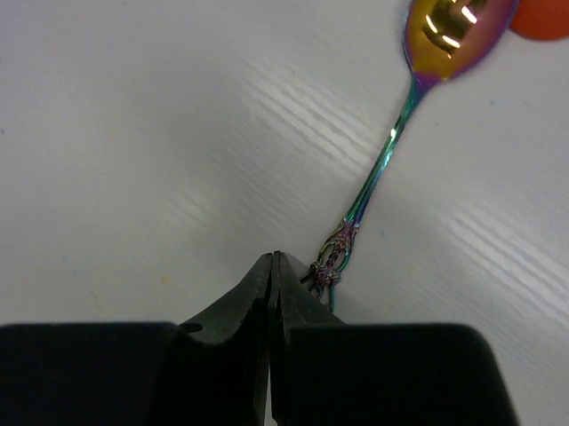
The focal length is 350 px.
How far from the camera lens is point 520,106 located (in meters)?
0.13

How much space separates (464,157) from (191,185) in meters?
0.11

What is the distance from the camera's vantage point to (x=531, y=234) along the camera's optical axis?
5.06 inches

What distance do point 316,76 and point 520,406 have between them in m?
0.15

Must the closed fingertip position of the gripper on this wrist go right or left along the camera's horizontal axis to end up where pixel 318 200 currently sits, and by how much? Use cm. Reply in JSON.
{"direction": "right", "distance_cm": 1.8}

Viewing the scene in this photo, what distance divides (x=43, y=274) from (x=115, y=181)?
0.205 ft

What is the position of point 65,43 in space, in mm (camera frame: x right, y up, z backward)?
(-104, 81, -163)

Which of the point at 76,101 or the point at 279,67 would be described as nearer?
the point at 279,67

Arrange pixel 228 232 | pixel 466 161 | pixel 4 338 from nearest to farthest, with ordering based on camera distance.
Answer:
pixel 4 338
pixel 466 161
pixel 228 232

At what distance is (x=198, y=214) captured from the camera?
0.15 metres

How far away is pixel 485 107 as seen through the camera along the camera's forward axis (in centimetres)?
12.9

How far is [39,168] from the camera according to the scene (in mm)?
170

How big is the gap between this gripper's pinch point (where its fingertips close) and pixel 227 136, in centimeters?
5.7

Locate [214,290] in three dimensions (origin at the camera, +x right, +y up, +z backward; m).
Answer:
(-0.032, -0.033, -0.155)

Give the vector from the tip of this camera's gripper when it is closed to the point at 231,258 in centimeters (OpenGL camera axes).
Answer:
(-1.9, 0.0, -0.4)

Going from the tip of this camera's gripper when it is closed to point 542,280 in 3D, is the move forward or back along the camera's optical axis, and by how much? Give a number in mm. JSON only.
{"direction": "back", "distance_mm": 20}

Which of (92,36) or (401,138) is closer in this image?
(401,138)

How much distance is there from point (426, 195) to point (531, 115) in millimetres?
46

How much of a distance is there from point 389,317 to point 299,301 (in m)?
0.07

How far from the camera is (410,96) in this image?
5.22 inches

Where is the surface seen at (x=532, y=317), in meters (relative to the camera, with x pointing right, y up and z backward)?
(0.092, -0.038, -0.130)

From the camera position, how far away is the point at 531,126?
0.415 feet

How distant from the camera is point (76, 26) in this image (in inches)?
6.37

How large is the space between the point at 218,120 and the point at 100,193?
67 millimetres

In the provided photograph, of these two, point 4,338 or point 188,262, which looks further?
point 188,262

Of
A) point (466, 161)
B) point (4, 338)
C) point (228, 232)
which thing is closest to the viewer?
point (4, 338)

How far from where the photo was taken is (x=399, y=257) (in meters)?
0.14
